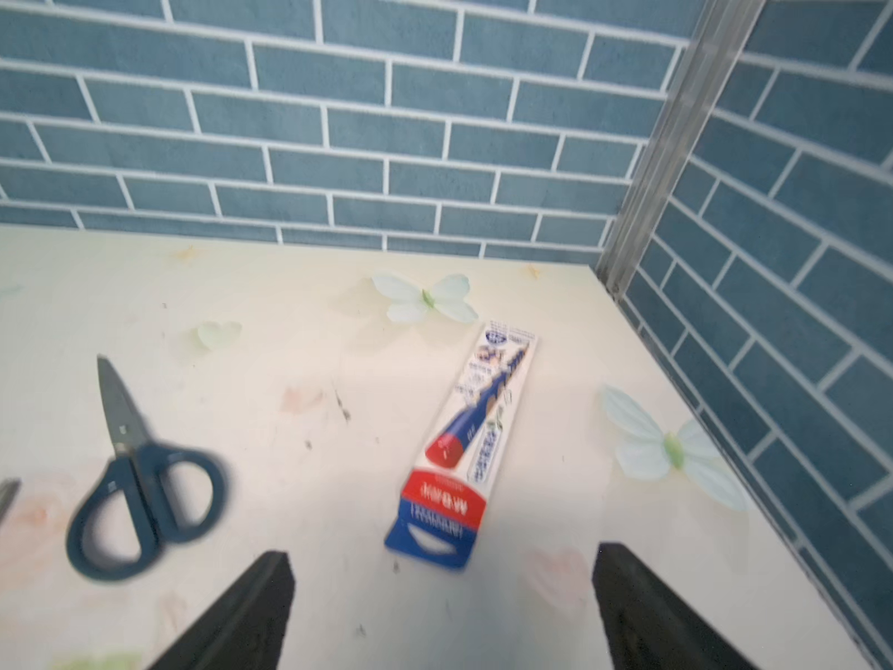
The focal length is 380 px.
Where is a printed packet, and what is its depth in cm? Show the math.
Position in the image: (471, 453)
Edge pixels: (429, 431), (503, 456)
Apparent span = √((503 − 429)² + (456 − 431)²) = 78 px
Physical span ≈ 4.7 cm
Distance from the camera = focal length × physical span ÷ apparent span = 380 × 4.7 ÷ 78 = 22.9 cm
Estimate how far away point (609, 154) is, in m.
0.420
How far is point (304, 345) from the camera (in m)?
0.300
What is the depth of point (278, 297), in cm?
34.3
